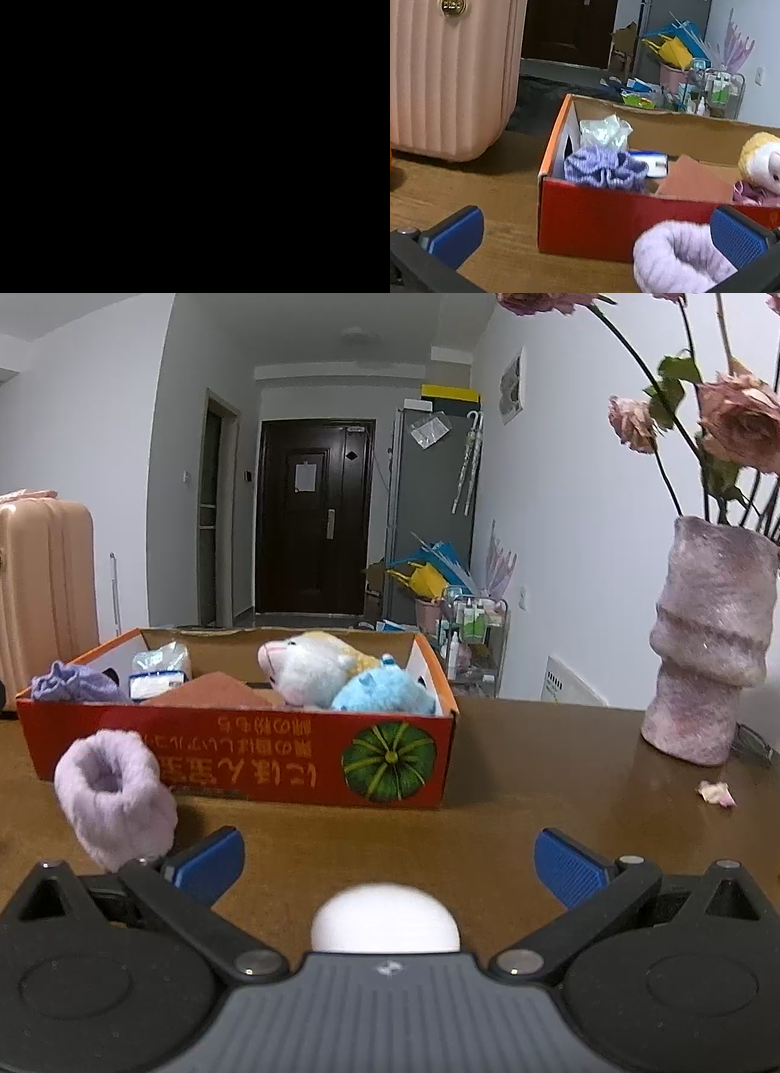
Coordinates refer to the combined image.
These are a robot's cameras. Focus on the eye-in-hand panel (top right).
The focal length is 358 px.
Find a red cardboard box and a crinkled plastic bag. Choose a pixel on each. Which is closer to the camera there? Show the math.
Red cardboard box: at (600, 217), depth ≈ 25.3 cm
Crinkled plastic bag: at (605, 130), depth ≈ 40.6 cm
Compare the depths: 25.3 < 40.6
Answer: red cardboard box
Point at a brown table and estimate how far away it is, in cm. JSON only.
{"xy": [447, 198], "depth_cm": 31.6}
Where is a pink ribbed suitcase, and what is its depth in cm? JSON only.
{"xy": [405, 55], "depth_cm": 31.8}
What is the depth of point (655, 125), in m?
0.47
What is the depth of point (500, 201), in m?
0.33
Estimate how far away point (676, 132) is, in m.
0.47
